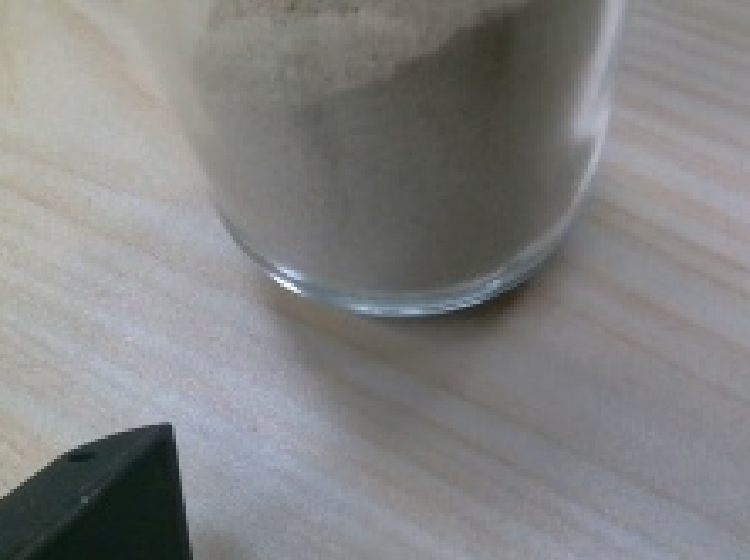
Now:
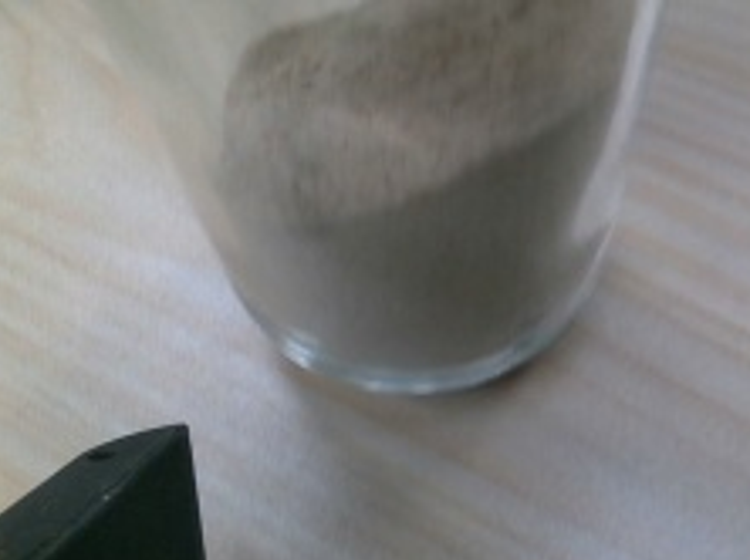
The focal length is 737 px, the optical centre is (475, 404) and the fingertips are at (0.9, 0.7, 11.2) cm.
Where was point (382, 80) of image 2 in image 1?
out of view
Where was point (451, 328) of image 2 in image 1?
[437, 244]
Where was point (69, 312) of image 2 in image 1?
[47, 251]
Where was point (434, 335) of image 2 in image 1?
[420, 252]
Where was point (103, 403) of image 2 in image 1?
[81, 339]
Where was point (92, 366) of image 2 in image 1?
[71, 303]
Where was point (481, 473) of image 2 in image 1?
[473, 402]
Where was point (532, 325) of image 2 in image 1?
[519, 246]
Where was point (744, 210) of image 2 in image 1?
[730, 148]
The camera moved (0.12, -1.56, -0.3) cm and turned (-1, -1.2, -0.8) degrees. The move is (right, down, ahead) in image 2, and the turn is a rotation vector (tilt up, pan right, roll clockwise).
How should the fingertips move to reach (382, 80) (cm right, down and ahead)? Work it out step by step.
Same point in image 1: out of view, so can't triangulate
Depth ≈ 7.8 cm
Right of the camera = (x - centre x) · depth / focal length = (382 - 475) · 7.8 / 737 = -1.0 cm
Down from the camera = (y - centre y) · depth / focal length = (80 - 404) · 7.8 / 737 = -3.4 cm
Offset = (right, down, depth) - fingertips = (-1.0, -3.4, 7.8) - (0.9, 0.7, 11.2) = (-1.9, -4.1, -3.4) cm
Is that point where the fingertips would close? no
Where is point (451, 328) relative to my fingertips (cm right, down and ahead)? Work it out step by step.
Same point in image 1: (437, 244)
Lens distortion: small
Without the rotation = (437, 244) rotated by (1, 1.2, 0.8) degrees = (455, 230)
Disparity in y = 230 - 328 = -98 px
Pixels from centre = 230 - 404 = -174 px
Depth = (focal length · move down - pixels from centre · move ahead) / disparity = (737 · (-1.56) - (-174) · (-0.3)) / (-98) = (-1149.72 - 52.2) / (-98) = -1201.92 / (-98) = 12.3 cm
Right of the camera = (x - centre x) · depth / focal length = (451 - 475) · 12.3 / 737 = -0.4 cm
Down from the camera = (y - centre y) · depth / focal length = (328 - 404) · 12.3 / 737 = -1.3 cm
Offset = (right, down, depth) - fingertips = (-0.4, -1.3, 12.3) - (0.9, 0.7, 11.2) = (-1.3, -2.0, 1.1) cm
Is that point where the fingertips would close? no
